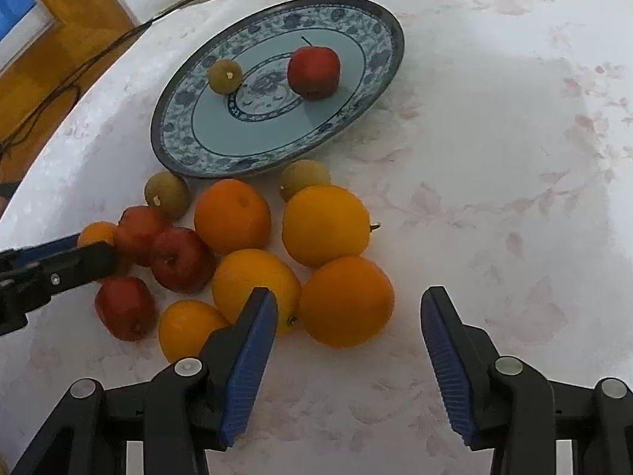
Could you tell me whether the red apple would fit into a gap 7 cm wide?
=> yes
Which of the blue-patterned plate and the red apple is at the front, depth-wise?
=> The red apple, by the look of it.
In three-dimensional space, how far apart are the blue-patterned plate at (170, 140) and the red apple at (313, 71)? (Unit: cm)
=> The distance is about 11 cm.
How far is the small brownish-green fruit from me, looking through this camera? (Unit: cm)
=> Looks like 23 cm.
